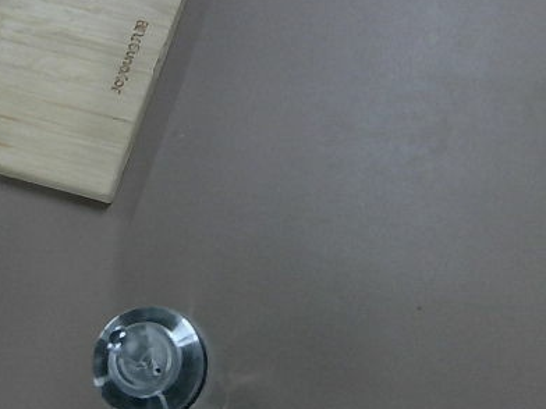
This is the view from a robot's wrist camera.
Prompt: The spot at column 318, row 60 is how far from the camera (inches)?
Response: 20.6 inches.

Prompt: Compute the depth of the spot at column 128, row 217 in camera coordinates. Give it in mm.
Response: 475 millimetres.

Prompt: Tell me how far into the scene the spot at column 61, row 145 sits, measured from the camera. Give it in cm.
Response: 47.6 centimetres.

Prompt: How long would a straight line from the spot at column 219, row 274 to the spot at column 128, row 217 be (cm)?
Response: 8.1 centimetres.

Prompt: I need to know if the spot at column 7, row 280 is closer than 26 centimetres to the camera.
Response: Nope.

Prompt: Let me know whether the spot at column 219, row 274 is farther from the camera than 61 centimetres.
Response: Nope.

